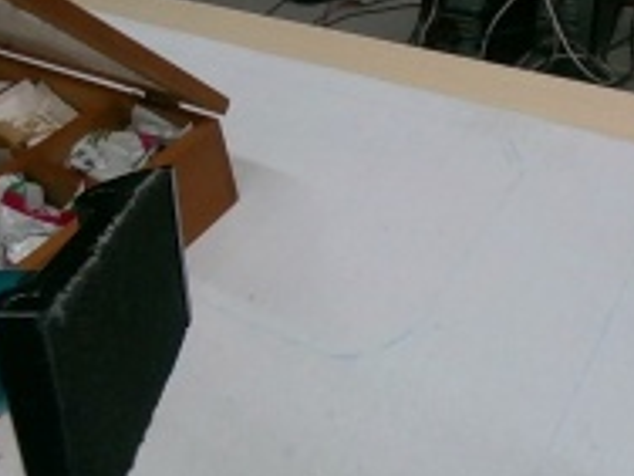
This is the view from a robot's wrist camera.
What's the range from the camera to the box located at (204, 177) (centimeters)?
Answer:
36.7
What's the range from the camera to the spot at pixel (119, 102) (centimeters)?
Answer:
38.3
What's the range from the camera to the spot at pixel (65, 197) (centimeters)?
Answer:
34.2
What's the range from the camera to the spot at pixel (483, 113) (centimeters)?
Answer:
42.9
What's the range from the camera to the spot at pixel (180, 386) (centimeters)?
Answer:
30.8
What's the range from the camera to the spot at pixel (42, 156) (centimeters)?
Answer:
36.3
